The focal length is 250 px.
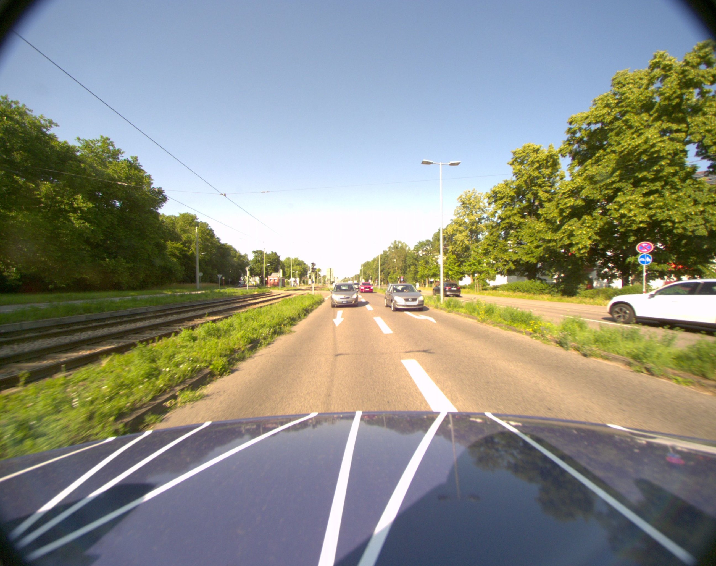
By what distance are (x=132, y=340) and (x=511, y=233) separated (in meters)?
36.2

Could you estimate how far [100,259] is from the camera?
107 ft

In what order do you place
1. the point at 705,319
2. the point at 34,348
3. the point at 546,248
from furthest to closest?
the point at 546,248 → the point at 705,319 → the point at 34,348

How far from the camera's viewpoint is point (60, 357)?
553 cm

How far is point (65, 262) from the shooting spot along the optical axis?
2591 cm

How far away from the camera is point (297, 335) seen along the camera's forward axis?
8.29 meters

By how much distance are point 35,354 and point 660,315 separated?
1714cm

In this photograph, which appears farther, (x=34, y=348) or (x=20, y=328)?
(x=20, y=328)

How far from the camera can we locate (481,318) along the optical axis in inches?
346

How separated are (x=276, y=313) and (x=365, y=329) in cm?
437

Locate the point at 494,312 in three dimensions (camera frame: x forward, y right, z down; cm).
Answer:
(880, 471, 92)

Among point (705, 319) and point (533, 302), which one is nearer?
point (705, 319)

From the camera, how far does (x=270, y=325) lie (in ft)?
27.0

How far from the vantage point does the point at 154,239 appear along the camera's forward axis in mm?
38241

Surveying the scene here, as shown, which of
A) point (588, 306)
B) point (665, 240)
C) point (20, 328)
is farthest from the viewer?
point (665, 240)

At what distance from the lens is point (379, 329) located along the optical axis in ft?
28.5

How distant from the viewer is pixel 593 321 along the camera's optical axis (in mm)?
10489

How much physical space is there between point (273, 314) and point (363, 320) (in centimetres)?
395

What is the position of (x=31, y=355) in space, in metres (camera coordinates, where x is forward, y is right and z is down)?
(5.54, -7.23, 1.53)

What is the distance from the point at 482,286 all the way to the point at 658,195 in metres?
22.6

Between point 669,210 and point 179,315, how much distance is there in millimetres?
28904

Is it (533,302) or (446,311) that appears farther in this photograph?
(533,302)

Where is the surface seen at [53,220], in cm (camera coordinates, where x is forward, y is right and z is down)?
(2696, -3285, -700)
